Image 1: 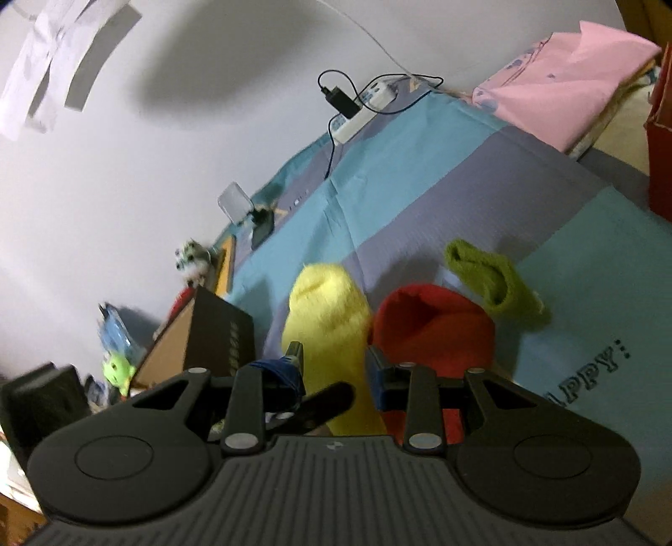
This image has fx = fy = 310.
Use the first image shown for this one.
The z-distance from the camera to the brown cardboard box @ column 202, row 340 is fourteen inches.
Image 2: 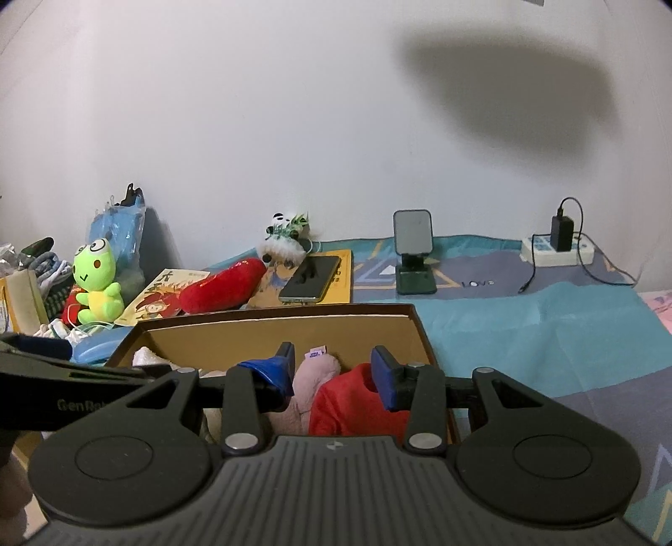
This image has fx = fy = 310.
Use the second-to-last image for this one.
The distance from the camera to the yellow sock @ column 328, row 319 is eight inches.
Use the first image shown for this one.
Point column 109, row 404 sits thirty-three inches from the camera.
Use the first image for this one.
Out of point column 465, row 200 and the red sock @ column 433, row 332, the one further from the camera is point column 465, row 200.
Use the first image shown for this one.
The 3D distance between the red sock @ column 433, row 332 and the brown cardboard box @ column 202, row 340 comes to twelve inches.
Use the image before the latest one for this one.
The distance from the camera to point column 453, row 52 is twenty-two inches.
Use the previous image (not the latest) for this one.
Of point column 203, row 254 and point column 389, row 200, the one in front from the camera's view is point column 389, row 200.
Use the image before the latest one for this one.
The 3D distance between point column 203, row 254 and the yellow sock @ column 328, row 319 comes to twenty-eight inches.
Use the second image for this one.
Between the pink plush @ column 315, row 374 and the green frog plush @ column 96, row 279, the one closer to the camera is the pink plush.
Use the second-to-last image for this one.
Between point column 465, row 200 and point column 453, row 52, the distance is twenty-one inches.
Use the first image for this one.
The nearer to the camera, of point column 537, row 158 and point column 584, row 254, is point column 584, row 254.
